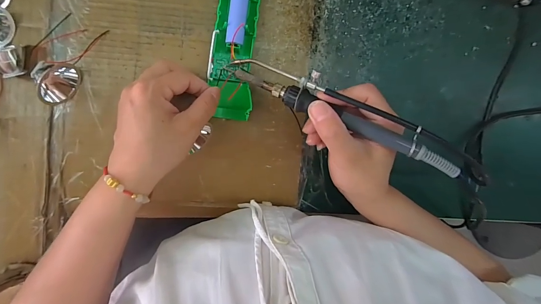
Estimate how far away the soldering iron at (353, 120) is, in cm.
24.3
